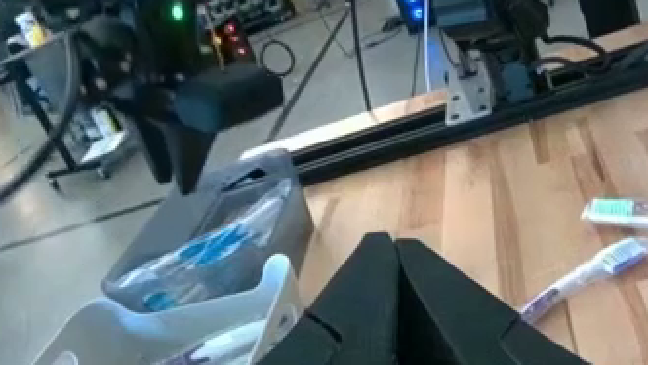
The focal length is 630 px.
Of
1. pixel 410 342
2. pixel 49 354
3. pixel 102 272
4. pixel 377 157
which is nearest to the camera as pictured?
pixel 410 342

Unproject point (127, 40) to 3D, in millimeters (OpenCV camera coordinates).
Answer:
(-122, -89, 392)

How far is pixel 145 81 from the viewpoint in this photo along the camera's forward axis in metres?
0.406

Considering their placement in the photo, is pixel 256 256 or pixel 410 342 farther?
pixel 256 256

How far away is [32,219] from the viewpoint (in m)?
4.086

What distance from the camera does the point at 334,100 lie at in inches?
144.57

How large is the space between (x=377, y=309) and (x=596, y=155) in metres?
0.518

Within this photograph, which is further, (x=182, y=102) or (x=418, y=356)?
(x=182, y=102)

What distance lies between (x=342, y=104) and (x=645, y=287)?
3.234 metres

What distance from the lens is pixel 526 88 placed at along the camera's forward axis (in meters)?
0.653

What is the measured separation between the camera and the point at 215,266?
56.8 cm

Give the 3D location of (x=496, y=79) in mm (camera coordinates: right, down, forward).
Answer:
(182, -109, 657)

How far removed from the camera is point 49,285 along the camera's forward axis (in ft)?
9.989

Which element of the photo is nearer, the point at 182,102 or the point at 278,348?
the point at 278,348

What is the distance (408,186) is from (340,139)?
6.29 inches

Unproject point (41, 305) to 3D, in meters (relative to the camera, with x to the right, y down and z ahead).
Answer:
(-1.275, 0.553, 2.901)

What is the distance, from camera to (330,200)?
684 millimetres

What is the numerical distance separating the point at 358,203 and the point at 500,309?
571mm

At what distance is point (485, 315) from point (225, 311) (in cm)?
42.0

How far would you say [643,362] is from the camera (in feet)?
1.129

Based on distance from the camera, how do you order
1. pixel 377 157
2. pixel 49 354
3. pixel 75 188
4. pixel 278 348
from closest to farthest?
pixel 278 348, pixel 49 354, pixel 377 157, pixel 75 188

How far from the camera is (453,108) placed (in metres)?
0.697

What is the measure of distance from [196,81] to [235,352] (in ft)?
0.621
